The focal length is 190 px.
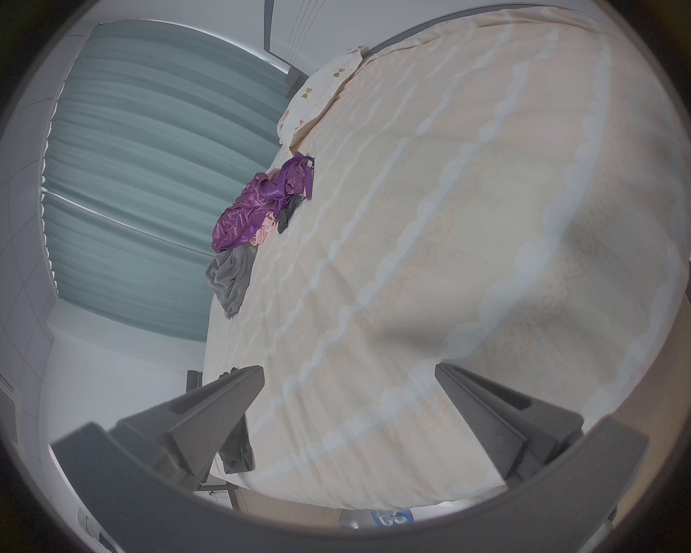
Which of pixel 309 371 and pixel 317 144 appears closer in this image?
pixel 309 371

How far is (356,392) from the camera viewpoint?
0.128 metres

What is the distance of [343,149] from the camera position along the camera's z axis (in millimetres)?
267

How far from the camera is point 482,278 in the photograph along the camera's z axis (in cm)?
8.6

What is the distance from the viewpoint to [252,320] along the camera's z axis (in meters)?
0.361

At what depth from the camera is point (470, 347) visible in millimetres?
83

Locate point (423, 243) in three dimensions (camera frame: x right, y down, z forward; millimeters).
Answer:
(54, -23, 122)

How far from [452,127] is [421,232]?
0.343ft

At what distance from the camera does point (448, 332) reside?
0.094 meters

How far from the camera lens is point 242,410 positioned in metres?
0.065

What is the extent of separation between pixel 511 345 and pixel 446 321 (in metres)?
0.037

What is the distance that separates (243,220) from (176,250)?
1631 millimetres

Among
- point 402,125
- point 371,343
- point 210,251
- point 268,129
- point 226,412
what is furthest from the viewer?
point 210,251

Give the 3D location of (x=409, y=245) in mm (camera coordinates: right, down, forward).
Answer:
(47, -23, 131)

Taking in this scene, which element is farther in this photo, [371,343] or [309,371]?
[309,371]

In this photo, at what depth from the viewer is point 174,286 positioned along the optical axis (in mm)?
1595

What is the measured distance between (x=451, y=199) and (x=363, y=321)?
110 mm

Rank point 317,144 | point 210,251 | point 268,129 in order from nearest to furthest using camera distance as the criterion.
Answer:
point 317,144 < point 268,129 < point 210,251

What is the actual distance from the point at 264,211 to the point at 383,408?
0.456m

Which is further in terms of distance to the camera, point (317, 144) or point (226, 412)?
point (317, 144)

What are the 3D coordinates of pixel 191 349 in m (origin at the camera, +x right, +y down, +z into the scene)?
(-2.216, 1.046, 2.107)

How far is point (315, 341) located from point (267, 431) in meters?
0.178

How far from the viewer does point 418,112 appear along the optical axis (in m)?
0.159
